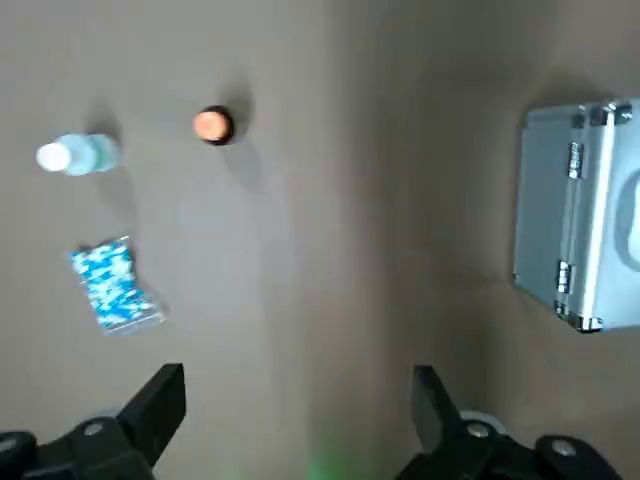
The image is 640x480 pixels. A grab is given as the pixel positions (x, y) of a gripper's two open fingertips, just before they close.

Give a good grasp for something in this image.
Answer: [[45, 134], [94, 175]]

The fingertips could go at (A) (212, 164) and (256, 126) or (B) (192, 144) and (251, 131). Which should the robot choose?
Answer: B

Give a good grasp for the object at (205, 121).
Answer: [[217, 154], [219, 98]]

